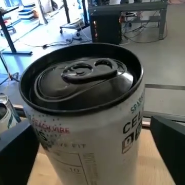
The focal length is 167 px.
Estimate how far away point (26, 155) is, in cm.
8.0
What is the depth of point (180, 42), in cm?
258.0
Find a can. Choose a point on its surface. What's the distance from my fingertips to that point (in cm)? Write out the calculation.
Where the fingertips would meet: pixel (101, 121), depth: about 10.9 cm
Can: pixel (87, 118), depth: about 5.8 cm
Ahead = object depth - fingertip depth = 5.8 - 10.9 = -5.1 cm
Right of the fingertips: about -1.0 cm
Down from the fingertips: about -1.0 cm
Total distance = sqrt(ahead^2 + right^2 + down^2) = sqrt((-5.1)^2 + (-1.0)^2 + (-1.0)^2) = 5.3 cm
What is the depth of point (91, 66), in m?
0.075
